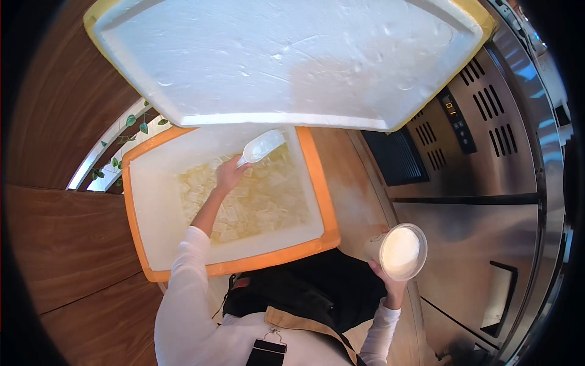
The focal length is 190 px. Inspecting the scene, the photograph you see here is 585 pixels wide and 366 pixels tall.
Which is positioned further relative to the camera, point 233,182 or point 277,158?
point 277,158

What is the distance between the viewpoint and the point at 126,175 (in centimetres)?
38.6

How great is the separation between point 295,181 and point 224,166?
0.258 metres

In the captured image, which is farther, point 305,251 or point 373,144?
point 373,144

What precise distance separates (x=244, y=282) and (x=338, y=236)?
0.945 feet

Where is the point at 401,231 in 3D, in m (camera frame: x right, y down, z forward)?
(0.176, 0.080, 0.259)

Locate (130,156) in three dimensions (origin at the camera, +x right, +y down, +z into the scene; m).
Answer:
(-0.467, -0.072, 0.388)

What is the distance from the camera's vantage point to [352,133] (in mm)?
806

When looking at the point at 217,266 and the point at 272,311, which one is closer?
the point at 272,311

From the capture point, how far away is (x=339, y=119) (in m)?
0.355

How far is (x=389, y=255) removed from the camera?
0.854 ft

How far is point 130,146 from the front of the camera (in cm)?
77.2

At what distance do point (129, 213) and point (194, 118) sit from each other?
1.109 feet

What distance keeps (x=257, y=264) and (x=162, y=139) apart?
404 millimetres

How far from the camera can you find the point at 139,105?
0.395m

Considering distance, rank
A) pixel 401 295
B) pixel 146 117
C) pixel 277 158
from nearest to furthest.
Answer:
1. pixel 401 295
2. pixel 146 117
3. pixel 277 158

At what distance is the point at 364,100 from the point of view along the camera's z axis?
11.47 inches

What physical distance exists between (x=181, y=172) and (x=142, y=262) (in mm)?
413

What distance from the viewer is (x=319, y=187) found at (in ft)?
1.327

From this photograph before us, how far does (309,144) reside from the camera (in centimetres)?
41.5

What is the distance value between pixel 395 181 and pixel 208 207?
564 millimetres

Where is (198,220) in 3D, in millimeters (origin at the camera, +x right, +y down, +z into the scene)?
(-229, 94, 410)

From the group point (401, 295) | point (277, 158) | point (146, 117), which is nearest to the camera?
point (401, 295)
